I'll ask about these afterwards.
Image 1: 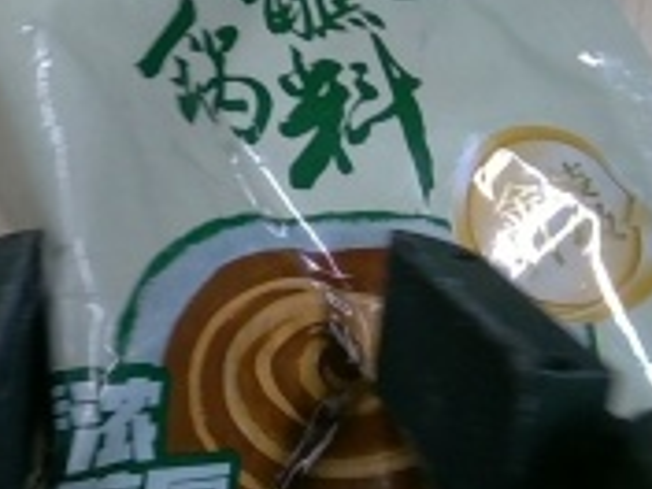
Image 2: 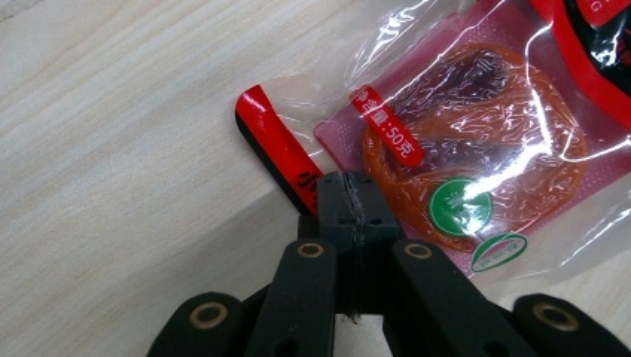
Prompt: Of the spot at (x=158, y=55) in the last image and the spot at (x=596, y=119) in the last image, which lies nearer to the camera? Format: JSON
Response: {"estimate": "spot at (x=596, y=119) in the last image"}

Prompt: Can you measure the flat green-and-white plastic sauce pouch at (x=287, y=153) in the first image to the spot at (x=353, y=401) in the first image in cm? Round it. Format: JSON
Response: {"estimate_cm": 4}

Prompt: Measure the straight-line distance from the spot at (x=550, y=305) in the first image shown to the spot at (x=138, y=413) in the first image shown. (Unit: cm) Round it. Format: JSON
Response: {"estimate_cm": 6}

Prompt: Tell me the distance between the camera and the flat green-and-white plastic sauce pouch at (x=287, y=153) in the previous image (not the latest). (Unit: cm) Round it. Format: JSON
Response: {"estimate_cm": 11}

